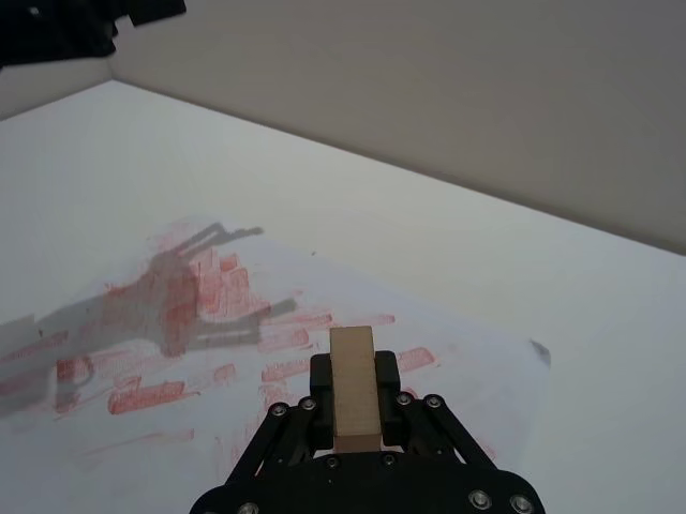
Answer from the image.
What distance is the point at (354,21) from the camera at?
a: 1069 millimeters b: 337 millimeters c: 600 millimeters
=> b: 337 millimeters
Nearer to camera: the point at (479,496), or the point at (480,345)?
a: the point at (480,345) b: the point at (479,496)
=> b: the point at (479,496)
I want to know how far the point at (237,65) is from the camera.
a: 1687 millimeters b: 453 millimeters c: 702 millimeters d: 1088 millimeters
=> b: 453 millimeters
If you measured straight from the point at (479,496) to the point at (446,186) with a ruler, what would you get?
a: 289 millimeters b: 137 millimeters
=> a: 289 millimeters
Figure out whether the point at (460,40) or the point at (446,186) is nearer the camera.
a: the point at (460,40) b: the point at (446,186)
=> a: the point at (460,40)
